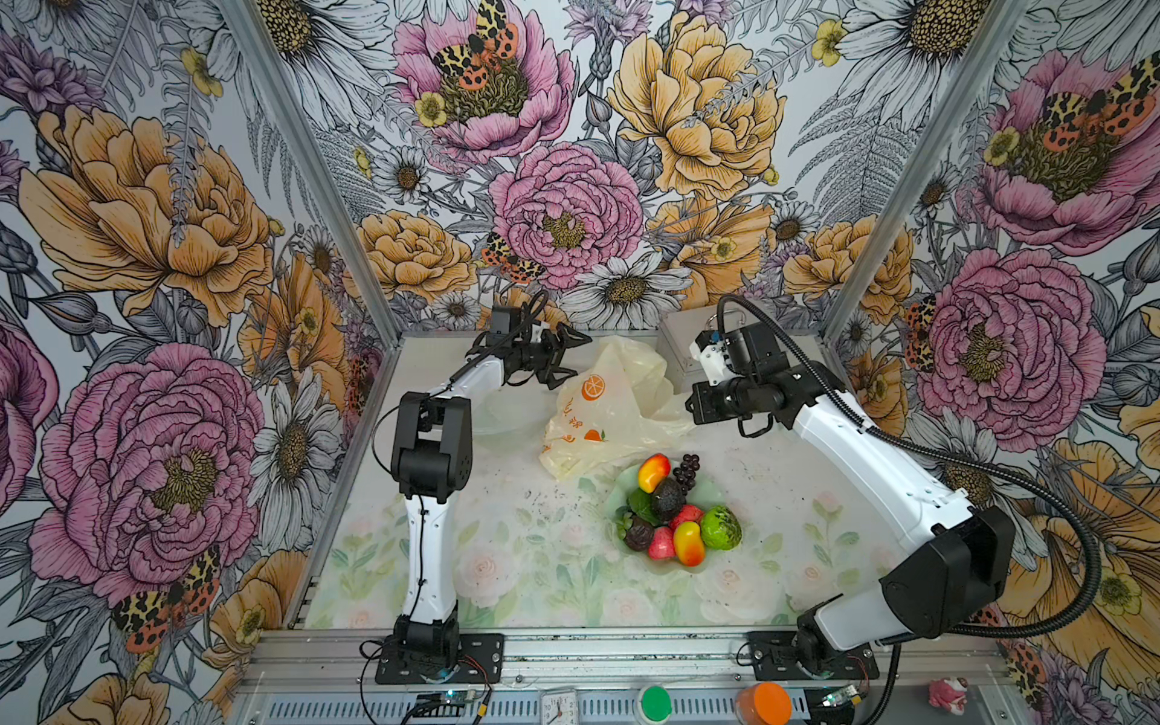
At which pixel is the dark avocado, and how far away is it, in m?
(670, 496), 0.830 m
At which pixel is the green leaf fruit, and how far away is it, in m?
(641, 502), 0.864 m
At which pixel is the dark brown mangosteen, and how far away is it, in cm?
(639, 536), 80.8 cm
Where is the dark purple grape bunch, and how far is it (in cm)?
(685, 473), 90.5 cm
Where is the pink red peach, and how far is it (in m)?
(661, 547), 0.815 m
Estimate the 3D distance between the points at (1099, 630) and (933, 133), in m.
0.844
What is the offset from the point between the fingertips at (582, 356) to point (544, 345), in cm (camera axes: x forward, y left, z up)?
-6.8, 7.6, 1.8
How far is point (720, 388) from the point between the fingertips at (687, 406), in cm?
12.4
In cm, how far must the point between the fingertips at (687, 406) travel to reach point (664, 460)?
13.9
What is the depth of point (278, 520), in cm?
82.4
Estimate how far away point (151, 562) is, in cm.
58.8
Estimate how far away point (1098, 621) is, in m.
0.617
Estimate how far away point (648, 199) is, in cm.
99.8
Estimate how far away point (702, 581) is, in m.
0.835
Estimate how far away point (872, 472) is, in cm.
48.3
